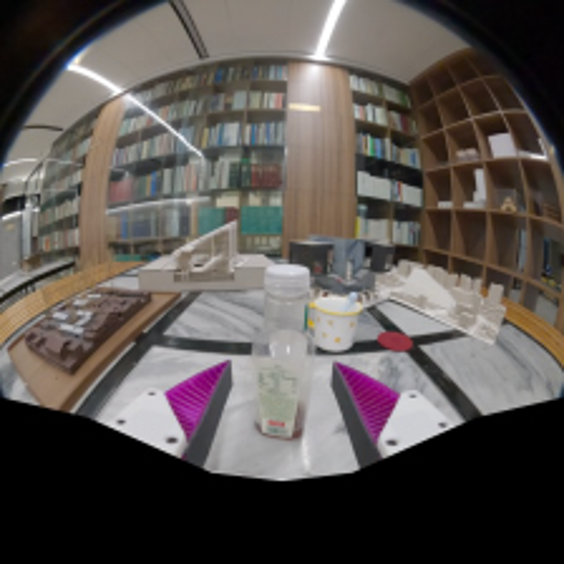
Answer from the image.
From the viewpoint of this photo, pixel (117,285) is 0.79m away.
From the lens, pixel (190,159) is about 1.97m away.
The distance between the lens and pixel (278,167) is 2.03m.
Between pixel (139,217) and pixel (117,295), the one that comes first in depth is pixel (117,295).
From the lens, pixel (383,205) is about 2.40m away.
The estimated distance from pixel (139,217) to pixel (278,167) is 1.68m.
